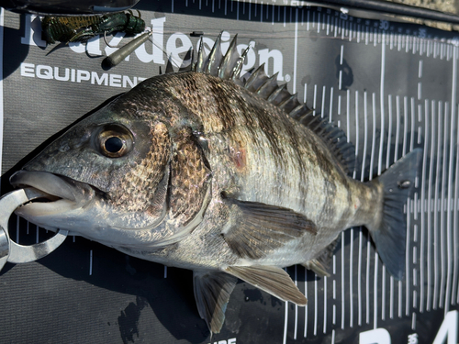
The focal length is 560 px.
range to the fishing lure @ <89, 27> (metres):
0.525
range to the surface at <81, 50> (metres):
0.537
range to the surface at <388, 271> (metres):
0.715
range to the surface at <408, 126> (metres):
0.742
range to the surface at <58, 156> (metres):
0.451
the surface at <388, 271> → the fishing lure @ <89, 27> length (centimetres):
46.9
